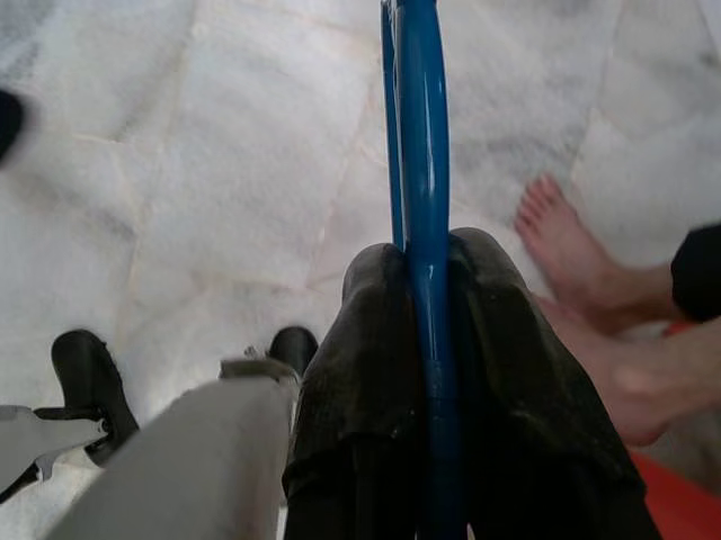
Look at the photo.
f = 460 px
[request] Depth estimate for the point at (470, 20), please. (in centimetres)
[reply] 67.0 centimetres.
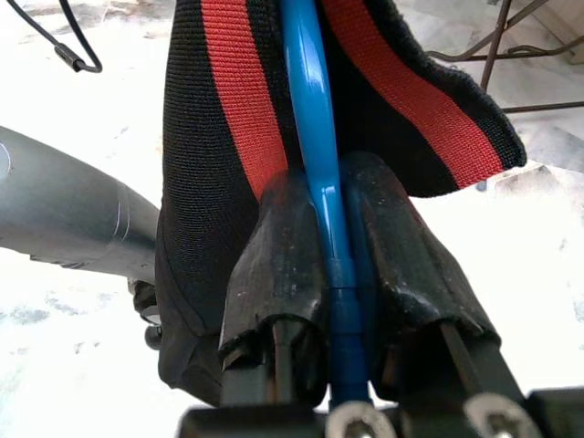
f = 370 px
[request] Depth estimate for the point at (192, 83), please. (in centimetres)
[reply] 8.8 centimetres.
